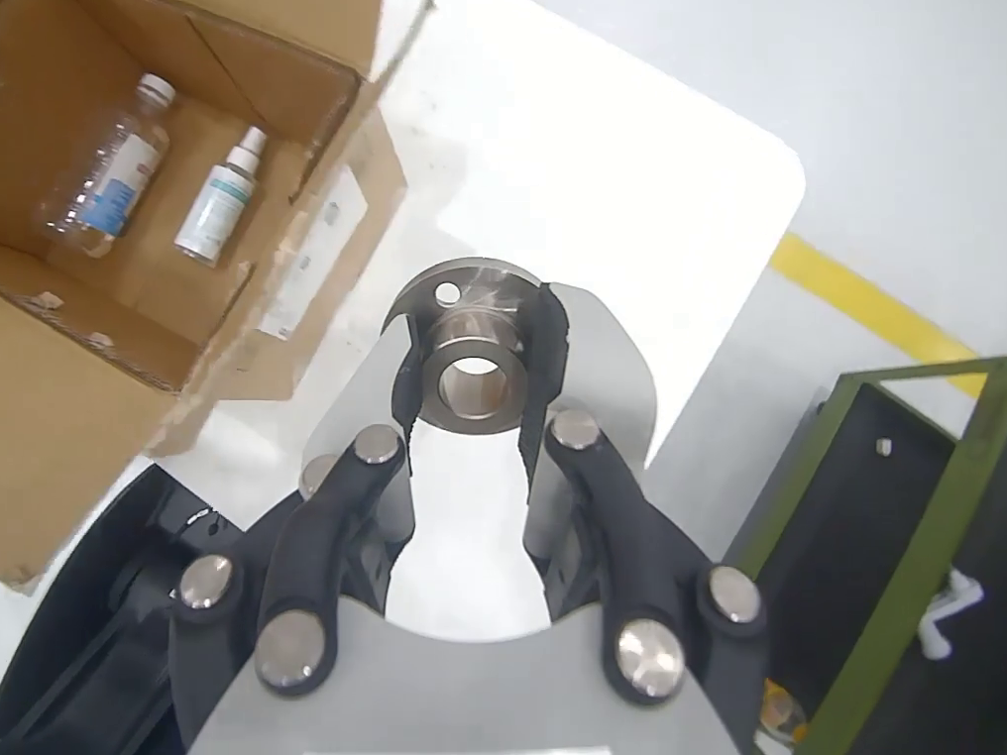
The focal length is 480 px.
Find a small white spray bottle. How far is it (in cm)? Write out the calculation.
Pixel: (227, 190)
Endpoints: (192, 257), (259, 130)
Apparent size = sqrt((259 - 192)^2 + (257 - 130)^2) = 144 px
Actual size: about 14.0 cm
Depth = focal length * actual size / apparent size = 480 * 14.0 / 144 = 46.7 cm
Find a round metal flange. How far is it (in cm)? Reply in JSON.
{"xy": [470, 310], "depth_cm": 12.6}
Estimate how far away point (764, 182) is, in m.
0.452
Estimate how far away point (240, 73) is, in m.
0.386
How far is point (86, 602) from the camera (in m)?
0.721
